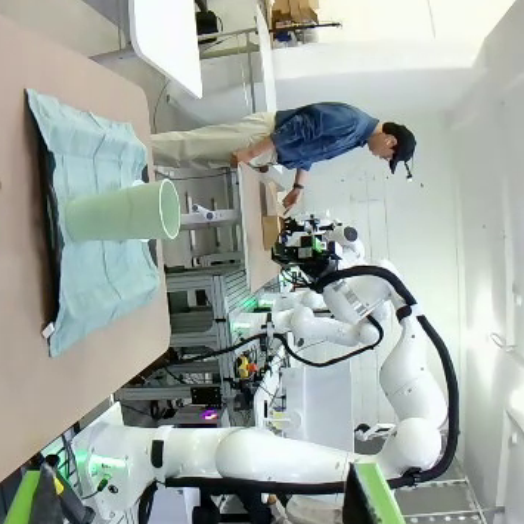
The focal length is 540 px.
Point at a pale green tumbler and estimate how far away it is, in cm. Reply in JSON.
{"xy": [142, 210], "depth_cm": 73.8}
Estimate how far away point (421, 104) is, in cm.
441.6
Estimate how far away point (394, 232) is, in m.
4.900
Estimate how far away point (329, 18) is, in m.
3.919
